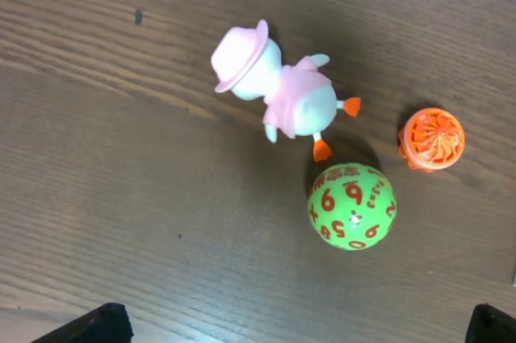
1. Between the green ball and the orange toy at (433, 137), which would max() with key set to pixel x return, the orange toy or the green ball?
The orange toy
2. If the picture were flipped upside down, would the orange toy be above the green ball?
No
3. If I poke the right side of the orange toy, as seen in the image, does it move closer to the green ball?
Yes
